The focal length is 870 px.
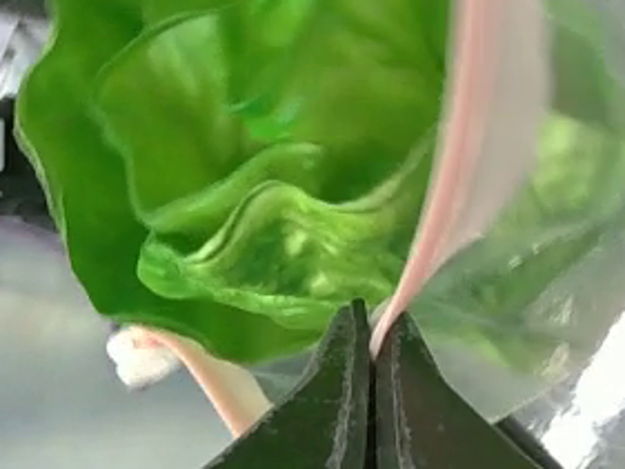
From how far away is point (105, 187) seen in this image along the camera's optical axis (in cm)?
19.0

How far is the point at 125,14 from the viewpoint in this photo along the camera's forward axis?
0.619 feet

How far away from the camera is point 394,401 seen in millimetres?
103

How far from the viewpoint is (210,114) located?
0.174m

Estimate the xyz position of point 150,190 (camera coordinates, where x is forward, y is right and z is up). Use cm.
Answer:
(17.6, -3.2, 0.9)

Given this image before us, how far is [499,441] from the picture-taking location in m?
0.090

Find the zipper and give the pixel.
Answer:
(465, 54)

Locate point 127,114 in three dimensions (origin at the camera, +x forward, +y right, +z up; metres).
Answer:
(0.175, -0.036, 0.024)

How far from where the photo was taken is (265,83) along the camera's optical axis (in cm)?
17.0

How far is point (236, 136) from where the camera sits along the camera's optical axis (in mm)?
173

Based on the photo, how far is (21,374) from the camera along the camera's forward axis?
31.89 inches
